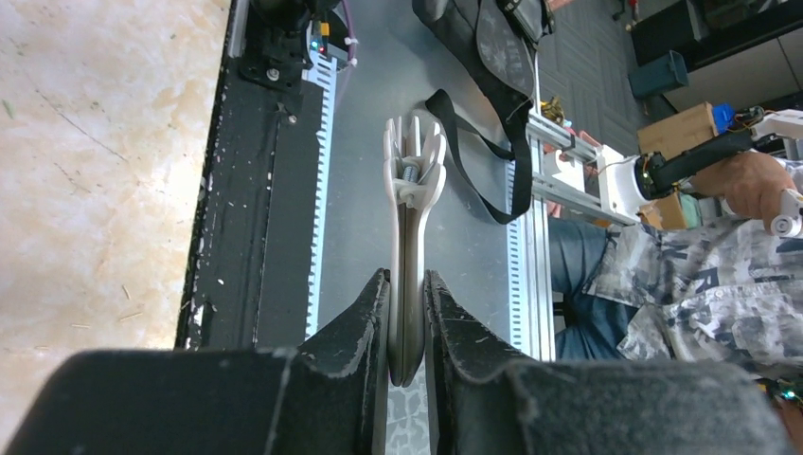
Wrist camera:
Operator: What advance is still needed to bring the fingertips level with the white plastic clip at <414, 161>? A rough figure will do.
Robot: Roughly 0.04 m.
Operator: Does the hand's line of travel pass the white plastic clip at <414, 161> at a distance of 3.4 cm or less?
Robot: Yes.
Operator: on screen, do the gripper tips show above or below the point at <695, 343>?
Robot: Above.
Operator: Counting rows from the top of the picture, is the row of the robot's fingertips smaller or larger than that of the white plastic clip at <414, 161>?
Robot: Larger.
